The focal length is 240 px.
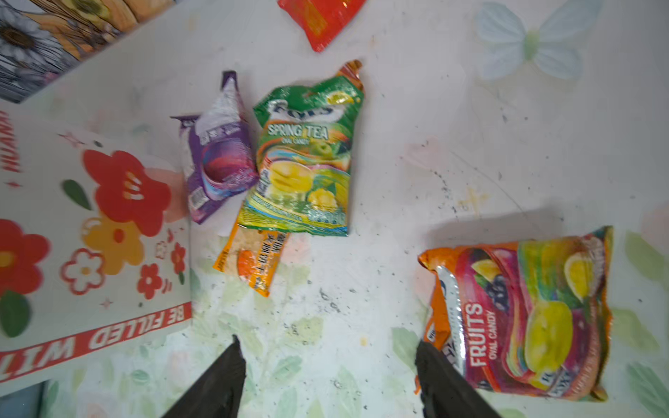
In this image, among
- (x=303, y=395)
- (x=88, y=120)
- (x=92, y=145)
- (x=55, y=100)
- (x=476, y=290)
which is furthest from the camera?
(x=55, y=100)

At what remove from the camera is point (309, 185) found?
0.26 meters

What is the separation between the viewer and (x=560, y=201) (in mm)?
219

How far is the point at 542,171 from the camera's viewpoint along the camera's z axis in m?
0.23

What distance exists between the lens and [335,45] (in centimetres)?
31.4

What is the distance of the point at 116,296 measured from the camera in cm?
21.8

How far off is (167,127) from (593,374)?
0.55 m

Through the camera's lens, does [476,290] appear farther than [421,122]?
No

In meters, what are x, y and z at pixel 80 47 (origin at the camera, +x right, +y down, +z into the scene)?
(-0.524, -0.312, 0.496)

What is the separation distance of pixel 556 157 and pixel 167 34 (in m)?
0.57

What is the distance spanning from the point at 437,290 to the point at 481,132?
0.15m

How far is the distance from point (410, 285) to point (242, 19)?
42.2 centimetres

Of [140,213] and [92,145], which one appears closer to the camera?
[92,145]

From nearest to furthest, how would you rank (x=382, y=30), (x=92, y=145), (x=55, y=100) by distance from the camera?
(x=92, y=145)
(x=382, y=30)
(x=55, y=100)

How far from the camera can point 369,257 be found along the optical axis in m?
0.26

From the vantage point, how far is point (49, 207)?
0.589 ft

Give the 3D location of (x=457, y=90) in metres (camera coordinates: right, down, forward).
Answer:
(0.130, -0.116, 0.260)

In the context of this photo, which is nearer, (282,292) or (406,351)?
(406,351)

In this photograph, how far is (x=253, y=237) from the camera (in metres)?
0.28

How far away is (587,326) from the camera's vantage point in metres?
0.17

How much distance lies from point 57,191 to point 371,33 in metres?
0.34

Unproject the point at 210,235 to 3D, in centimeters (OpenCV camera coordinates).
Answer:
(-17.0, 3.5, 32.2)

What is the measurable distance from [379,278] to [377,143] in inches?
5.53
